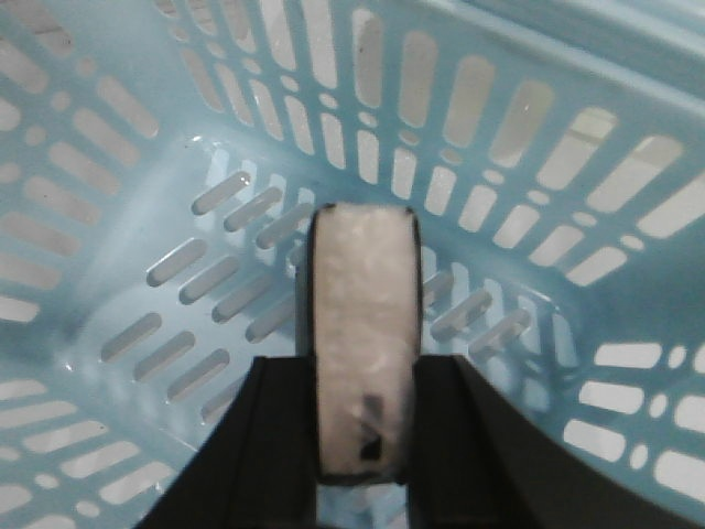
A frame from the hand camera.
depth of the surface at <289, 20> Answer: 19.4 cm
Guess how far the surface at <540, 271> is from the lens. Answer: 27.7 cm
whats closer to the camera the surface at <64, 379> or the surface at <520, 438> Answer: the surface at <520, 438>
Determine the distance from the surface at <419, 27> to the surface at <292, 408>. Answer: 12.2 cm
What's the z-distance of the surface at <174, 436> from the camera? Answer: 28.1 cm
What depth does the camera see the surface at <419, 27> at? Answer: 16.4 cm
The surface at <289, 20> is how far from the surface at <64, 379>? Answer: 21.8 cm
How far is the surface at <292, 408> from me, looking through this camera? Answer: 9.2 cm
